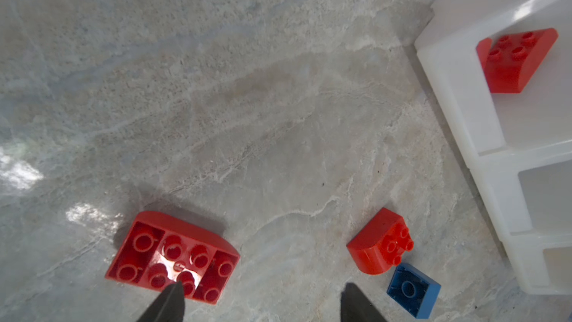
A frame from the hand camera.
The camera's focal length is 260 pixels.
Counting sideways only, which of the blue brick @ (x=414, y=290) or the glossy red studded plastic brick @ (x=169, y=251) sits farther from the right side of the frame?
1) the blue brick
2) the glossy red studded plastic brick

2) the glossy red studded plastic brick

If the blue brick @ (x=414, y=290) swapped spots with whatever lies at the centre of the frame, would the centre item head left or right?
1) left
2) right

2) right

With only the camera's flash lighting them and equally reflective surfaces, which should I tell someone will look brighter, the blue brick @ (x=414, y=290) or the glossy red studded plastic brick @ (x=169, y=251)?
1) the glossy red studded plastic brick
2) the blue brick

1) the glossy red studded plastic brick

If I tell someone to run a cable straight from the camera to one object, which needs more cable, the glossy red studded plastic brick @ (x=169, y=251) or the blue brick @ (x=414, y=290)?
1) the blue brick
2) the glossy red studded plastic brick

1) the blue brick

Which side edge of the image, right or left, would the glossy red studded plastic brick @ (x=169, y=251) reach if pushed sideways along the longest route out?
1) left
2) right

2) right

